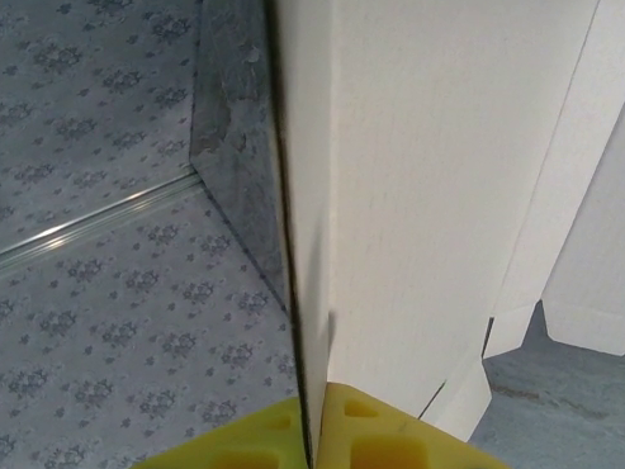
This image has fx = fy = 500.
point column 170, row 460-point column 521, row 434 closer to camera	Point column 170, row 460.
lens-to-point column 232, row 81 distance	574mm.
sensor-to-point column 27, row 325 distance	701mm.
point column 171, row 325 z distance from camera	749mm.
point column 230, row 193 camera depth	743mm.
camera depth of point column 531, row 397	393mm.
